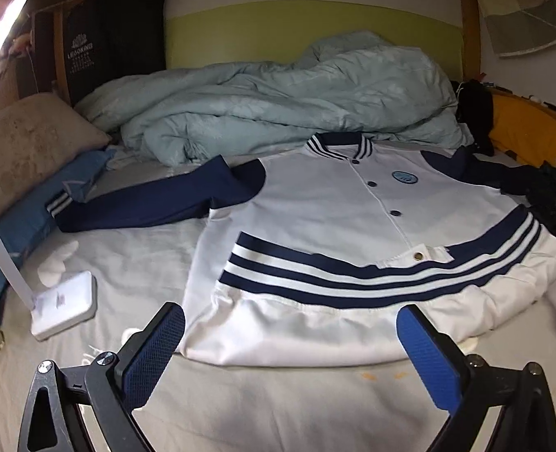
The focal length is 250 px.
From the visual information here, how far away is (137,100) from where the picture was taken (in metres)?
0.63

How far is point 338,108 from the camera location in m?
0.63

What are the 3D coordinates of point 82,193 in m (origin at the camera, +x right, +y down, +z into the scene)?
(-0.577, -0.098, 0.572)

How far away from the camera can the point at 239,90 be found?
2.154 ft

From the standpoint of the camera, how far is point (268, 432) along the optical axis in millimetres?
152

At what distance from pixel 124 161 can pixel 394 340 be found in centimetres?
87.8

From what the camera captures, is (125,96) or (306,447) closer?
(306,447)

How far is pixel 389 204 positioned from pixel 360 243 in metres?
0.12

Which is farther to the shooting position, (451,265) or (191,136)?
(191,136)

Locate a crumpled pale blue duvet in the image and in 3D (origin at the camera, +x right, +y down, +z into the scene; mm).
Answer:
[281,98], at (8, -365, 651)

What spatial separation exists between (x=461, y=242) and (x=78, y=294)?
55.9 cm

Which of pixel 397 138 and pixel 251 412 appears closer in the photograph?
pixel 251 412

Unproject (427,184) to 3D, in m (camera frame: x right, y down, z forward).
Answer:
(0.317, -0.091, 0.463)

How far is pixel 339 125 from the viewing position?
2.108ft

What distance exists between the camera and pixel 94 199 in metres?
0.53

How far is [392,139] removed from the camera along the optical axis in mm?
708

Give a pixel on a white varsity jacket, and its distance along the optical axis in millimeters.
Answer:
[330, 212], 407 millimeters

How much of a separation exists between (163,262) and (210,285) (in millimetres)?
99

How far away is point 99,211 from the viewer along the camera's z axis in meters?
0.46
